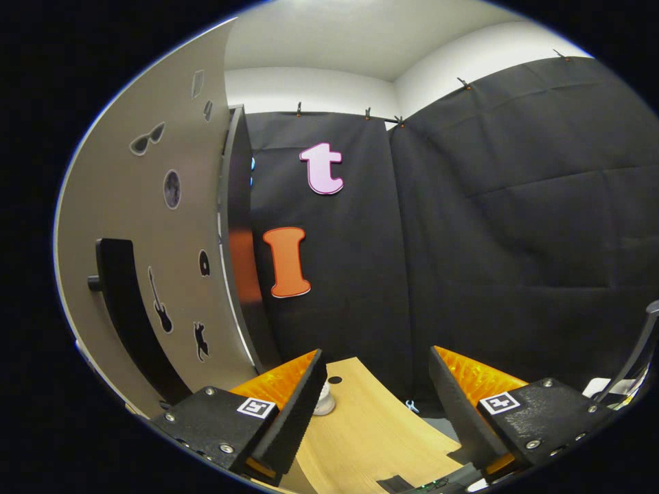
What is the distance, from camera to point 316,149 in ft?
2.714

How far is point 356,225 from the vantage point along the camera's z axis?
2.818 feet

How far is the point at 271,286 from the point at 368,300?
39.1 cm

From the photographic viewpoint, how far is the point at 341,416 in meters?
0.448

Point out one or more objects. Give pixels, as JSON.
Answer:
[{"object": "wooden table", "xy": [372, 440]}]

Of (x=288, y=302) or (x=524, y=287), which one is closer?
(x=524, y=287)

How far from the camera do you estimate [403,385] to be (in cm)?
87.7

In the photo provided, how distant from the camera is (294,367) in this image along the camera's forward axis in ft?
0.373

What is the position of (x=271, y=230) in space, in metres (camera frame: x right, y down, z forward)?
(-0.217, -0.070, 0.788)

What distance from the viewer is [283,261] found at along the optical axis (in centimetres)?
79.5

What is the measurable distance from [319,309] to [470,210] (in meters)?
0.691

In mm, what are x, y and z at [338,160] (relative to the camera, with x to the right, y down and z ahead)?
(25, -407, 850)

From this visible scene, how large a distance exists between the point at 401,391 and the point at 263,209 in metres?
1.188

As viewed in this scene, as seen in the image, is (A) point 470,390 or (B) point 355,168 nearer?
(A) point 470,390

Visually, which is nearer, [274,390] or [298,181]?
[274,390]

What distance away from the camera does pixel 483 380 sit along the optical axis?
0.069m

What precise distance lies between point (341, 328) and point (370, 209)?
0.565m

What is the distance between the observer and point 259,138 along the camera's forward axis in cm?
78.7
